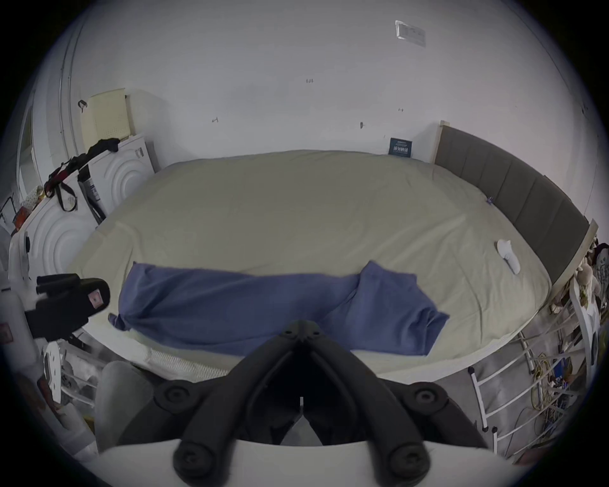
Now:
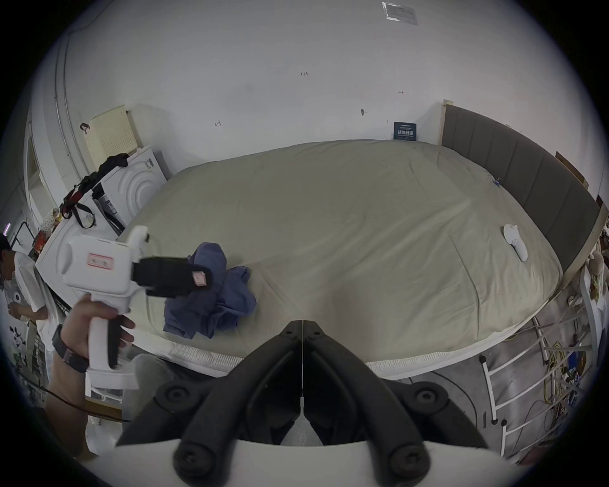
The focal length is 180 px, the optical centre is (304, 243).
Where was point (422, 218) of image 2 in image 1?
[422, 229]
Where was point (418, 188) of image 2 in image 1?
[416, 201]
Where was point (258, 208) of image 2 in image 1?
[253, 207]
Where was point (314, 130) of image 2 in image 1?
[312, 138]
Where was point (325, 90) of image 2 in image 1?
[327, 99]
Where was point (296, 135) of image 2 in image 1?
[293, 141]
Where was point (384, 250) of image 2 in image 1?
[389, 258]
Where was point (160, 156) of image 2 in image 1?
[151, 147]
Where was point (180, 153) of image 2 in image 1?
[173, 147]
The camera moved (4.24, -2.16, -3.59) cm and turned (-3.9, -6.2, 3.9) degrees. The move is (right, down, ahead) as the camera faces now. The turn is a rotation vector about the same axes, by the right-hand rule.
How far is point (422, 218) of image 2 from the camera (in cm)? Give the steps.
In image 1: (422, 229)
Lens distortion: too large to triangulate
Estimated depth ≈ 42.7 cm
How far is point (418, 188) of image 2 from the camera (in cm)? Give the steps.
In image 1: (416, 201)
Lens distortion: too large to triangulate
Estimated depth ≈ 52.2 cm
